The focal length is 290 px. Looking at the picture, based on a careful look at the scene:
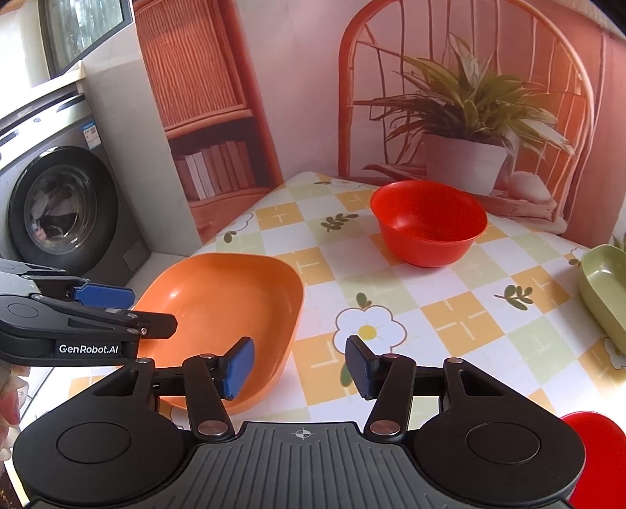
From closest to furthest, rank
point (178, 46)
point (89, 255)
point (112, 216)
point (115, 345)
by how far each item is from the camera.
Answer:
1. point (115, 345)
2. point (178, 46)
3. point (89, 255)
4. point (112, 216)

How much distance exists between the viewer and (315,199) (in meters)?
0.392

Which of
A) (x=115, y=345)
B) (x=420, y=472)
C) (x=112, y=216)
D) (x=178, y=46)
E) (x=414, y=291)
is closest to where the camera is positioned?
(x=420, y=472)

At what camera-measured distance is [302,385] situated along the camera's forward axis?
19.5 cm

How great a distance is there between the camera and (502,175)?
36.0cm

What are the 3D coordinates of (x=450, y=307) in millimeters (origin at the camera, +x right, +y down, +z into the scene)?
(129, 29, 225)

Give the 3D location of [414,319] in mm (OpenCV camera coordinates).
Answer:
(93, 37, 222)

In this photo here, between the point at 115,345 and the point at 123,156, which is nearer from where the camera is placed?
the point at 115,345

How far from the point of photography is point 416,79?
315mm

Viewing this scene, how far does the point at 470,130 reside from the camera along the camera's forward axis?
0.340 m

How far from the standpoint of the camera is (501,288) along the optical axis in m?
0.229

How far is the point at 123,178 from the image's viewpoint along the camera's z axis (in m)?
1.043

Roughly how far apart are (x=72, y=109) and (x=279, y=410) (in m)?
1.225

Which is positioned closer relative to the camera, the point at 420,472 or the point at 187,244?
the point at 420,472

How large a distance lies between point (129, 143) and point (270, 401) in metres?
1.144

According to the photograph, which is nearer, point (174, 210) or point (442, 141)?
point (442, 141)

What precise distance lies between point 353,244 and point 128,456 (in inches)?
11.28

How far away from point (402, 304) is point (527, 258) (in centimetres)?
17.2

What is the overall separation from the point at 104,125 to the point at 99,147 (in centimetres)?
9.6

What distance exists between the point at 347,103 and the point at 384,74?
0.076 meters

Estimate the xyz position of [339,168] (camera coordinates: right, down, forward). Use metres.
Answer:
(0.070, -0.182, 0.482)

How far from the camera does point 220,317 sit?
0.798 feet

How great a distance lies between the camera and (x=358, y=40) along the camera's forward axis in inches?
11.68
